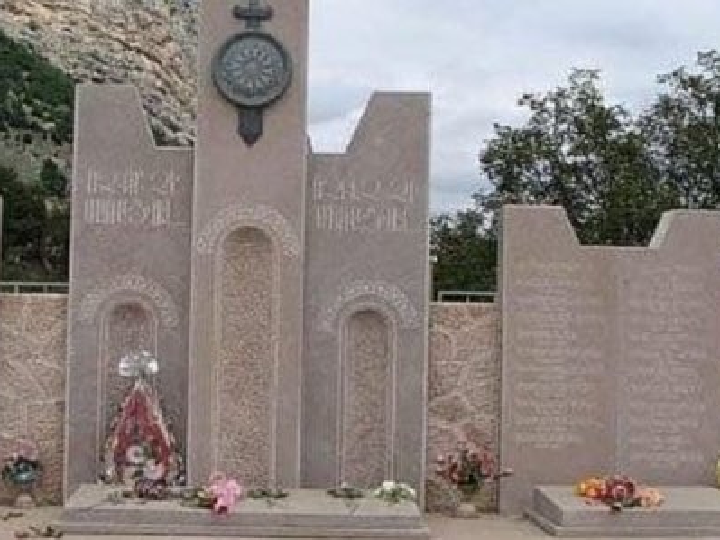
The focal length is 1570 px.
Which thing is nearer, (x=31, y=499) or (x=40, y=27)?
(x=31, y=499)

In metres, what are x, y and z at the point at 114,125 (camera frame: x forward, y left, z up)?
(11.29, 1.77, 1.04)

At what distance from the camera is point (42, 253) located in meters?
33.7

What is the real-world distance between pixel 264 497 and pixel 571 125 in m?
12.0

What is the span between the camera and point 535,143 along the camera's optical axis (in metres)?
21.1

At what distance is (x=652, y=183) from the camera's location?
20520mm

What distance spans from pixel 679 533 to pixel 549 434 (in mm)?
1439

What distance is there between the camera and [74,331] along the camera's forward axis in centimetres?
1125

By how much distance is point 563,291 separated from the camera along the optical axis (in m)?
11.4

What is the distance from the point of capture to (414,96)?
1133 centimetres

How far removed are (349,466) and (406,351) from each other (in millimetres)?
928

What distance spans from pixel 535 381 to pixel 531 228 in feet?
3.63

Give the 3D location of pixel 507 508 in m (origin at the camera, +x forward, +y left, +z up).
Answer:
(11.43, -1.07, -1.72)

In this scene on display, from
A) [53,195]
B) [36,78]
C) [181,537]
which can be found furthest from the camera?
[36,78]

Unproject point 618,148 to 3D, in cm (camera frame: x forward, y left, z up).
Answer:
(2085, -339, 159)

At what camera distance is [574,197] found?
68.6ft

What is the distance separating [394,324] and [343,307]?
1.25ft

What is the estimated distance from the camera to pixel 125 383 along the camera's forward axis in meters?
11.3

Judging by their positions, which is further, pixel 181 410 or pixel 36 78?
pixel 36 78

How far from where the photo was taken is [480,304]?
1160 centimetres

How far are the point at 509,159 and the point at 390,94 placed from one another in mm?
10043

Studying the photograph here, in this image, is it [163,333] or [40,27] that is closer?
[163,333]

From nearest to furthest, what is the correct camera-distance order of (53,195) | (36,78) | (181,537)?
(181,537), (53,195), (36,78)
